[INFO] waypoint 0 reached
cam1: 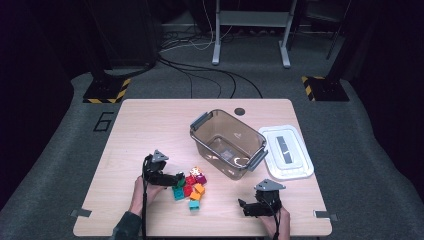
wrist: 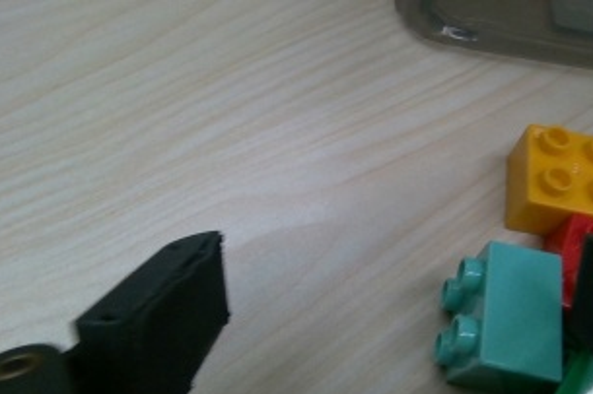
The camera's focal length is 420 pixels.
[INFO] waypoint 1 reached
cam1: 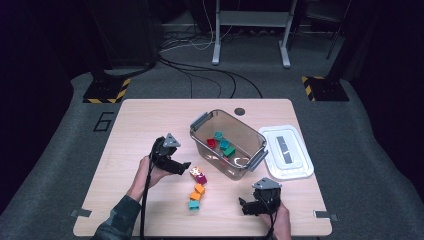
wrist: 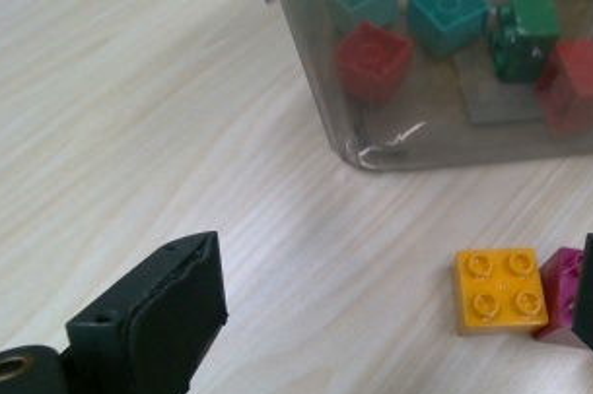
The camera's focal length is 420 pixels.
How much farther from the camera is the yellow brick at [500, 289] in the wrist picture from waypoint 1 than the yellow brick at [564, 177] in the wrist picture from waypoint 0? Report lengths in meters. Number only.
0.034
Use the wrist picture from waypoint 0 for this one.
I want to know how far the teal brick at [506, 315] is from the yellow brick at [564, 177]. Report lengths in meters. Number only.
0.055
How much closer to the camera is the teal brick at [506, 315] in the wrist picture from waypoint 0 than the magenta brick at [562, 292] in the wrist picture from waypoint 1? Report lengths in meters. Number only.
0.054
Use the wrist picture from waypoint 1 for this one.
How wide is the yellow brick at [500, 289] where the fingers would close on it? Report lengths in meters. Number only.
0.033
